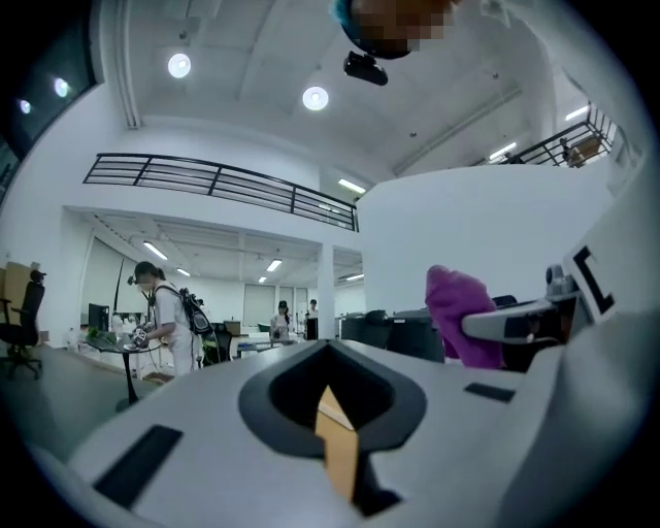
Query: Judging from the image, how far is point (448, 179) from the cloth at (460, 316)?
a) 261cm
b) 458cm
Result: a) 261cm
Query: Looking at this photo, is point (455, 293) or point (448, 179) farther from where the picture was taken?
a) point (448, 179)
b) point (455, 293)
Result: a) point (448, 179)
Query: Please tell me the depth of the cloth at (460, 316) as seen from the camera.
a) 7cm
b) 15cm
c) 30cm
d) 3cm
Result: b) 15cm
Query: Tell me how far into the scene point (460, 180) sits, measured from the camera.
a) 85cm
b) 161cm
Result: b) 161cm
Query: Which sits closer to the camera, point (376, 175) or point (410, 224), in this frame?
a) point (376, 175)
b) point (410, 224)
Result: b) point (410, 224)
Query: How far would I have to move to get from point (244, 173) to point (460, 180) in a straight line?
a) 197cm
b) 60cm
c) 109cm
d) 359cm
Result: d) 359cm
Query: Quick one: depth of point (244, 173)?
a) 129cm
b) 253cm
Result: b) 253cm
